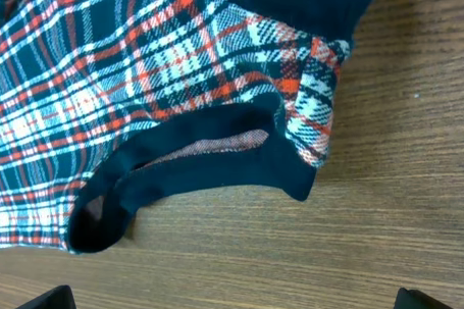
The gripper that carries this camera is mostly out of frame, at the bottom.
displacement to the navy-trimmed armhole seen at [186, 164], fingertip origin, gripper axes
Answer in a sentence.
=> Relative to the jaws and in their own frame, the navy-trimmed armhole seen at [186, 164] is 32 mm to the left, 5 mm up and 97 mm forward.
